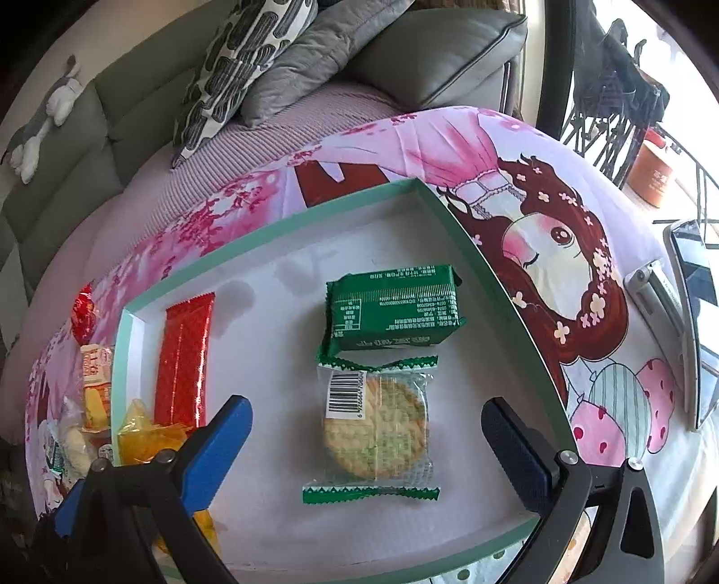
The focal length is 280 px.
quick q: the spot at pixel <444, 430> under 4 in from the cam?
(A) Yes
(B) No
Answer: B
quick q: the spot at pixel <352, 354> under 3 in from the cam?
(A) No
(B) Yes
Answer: A
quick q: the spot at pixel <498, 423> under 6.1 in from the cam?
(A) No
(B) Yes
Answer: B
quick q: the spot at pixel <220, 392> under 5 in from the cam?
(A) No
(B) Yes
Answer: A
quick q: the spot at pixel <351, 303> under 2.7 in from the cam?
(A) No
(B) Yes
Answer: A
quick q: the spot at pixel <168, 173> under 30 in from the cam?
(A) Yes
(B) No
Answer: A
